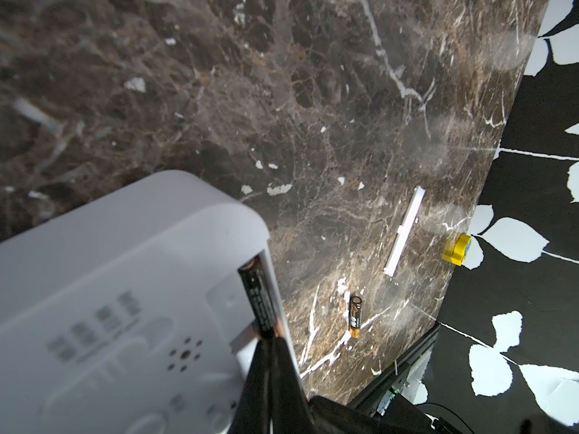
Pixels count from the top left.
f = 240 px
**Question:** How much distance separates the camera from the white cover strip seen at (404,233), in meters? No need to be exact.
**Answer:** Close to 0.28 m.

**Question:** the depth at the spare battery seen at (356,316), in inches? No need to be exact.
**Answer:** The depth is 9 in.

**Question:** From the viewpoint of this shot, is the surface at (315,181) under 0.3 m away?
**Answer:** yes

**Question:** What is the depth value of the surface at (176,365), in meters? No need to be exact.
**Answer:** 0.06 m, roughly.

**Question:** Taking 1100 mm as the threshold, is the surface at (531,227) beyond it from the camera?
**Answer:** no

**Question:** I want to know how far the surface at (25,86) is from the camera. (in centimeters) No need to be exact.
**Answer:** That's 6 cm.

